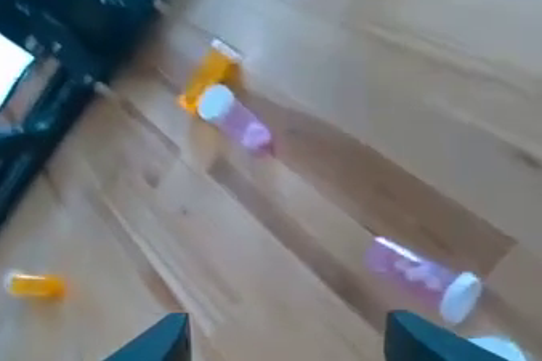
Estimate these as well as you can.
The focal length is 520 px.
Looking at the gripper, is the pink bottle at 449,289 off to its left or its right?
Right

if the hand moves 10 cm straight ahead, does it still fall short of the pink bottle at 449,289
Yes

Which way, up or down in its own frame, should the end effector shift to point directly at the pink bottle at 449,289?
Down

